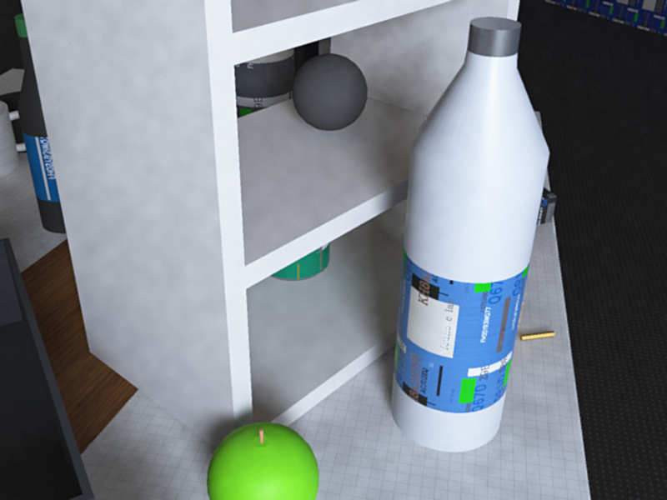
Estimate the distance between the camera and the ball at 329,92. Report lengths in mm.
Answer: 627
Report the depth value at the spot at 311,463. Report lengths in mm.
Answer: 489
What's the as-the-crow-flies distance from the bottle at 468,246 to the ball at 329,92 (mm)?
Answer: 219
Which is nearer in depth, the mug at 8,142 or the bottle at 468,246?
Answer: bottle
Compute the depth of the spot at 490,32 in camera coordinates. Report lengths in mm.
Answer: 433
